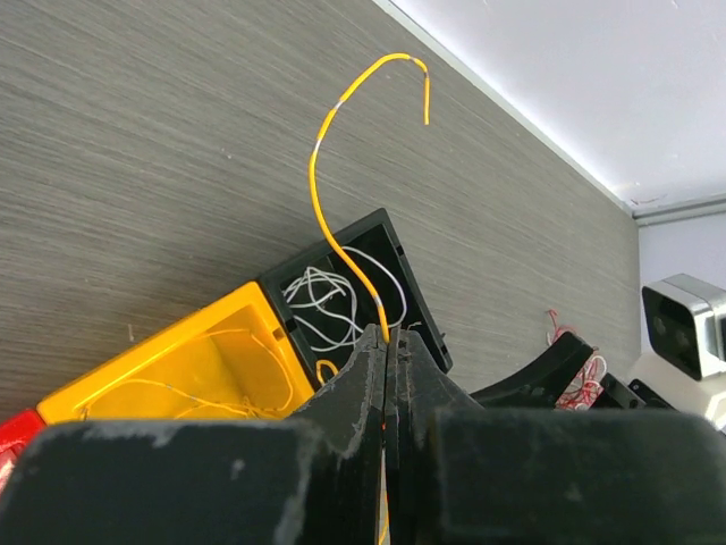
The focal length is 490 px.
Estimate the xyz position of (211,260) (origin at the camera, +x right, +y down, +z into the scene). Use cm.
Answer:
(-10.7, -0.8, 35.8)

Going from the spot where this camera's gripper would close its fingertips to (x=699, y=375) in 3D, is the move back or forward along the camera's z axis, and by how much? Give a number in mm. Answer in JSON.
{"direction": "forward", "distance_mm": 67}

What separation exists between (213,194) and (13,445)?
0.203 m

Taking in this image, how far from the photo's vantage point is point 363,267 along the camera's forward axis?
0.392 metres

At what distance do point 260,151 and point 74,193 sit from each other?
5.34 inches

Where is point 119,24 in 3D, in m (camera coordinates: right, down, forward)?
(-0.161, -0.165, 0.337)

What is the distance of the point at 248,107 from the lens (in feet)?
1.291

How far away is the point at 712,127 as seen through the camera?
2.181 feet

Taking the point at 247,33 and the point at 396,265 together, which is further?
the point at 247,33

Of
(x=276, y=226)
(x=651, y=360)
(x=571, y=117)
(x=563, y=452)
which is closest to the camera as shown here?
(x=563, y=452)

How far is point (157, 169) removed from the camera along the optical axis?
0.342 m

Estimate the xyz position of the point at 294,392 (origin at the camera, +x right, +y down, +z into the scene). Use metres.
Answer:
(-0.041, 0.073, 0.304)

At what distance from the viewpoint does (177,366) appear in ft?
1.081

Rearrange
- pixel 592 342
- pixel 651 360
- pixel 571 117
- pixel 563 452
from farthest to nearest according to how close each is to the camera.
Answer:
pixel 592 342
pixel 571 117
pixel 651 360
pixel 563 452

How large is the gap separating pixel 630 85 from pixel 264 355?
1.925 ft

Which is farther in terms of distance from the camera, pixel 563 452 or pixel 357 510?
pixel 357 510

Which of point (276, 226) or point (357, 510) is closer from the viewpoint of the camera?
point (357, 510)

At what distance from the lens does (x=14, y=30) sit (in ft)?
0.980

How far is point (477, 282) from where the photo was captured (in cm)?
55.9

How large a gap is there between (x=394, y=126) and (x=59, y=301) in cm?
33.5

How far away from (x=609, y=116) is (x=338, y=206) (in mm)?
472

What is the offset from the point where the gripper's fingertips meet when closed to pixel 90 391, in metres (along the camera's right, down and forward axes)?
(-0.131, 0.035, 0.081)

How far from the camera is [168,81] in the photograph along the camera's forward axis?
0.354 m

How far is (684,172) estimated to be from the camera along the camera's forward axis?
2.584 feet

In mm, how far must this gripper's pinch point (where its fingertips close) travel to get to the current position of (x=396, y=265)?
227

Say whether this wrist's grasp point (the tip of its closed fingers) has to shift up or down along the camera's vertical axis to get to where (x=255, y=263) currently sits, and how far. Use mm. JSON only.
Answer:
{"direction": "up", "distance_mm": 25}

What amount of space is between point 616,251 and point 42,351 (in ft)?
2.769
